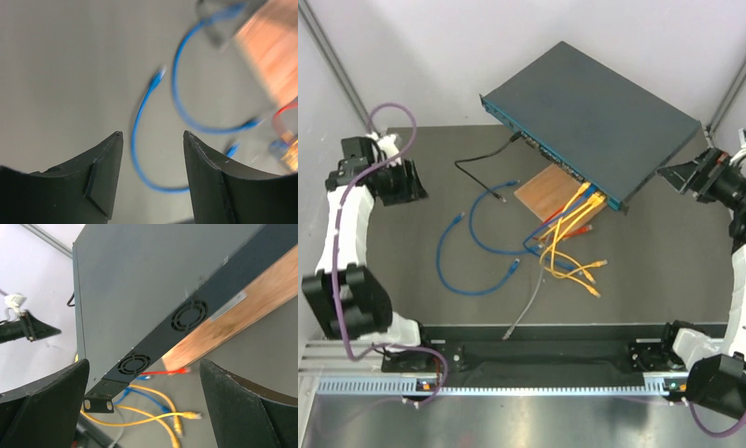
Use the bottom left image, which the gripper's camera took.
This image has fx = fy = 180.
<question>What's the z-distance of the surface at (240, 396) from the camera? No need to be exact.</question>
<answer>9 cm.</answer>
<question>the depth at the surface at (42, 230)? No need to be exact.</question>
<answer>82 cm.</answer>
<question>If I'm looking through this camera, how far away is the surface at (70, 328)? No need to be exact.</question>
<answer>97 cm.</answer>
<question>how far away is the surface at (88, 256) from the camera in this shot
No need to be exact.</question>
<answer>37 cm.</answer>
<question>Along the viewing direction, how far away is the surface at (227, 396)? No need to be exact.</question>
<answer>10 cm.</answer>
